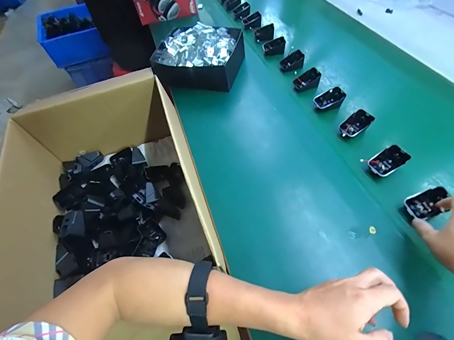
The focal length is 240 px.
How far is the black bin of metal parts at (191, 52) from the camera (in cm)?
70.3
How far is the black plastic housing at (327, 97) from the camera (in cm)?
60.1
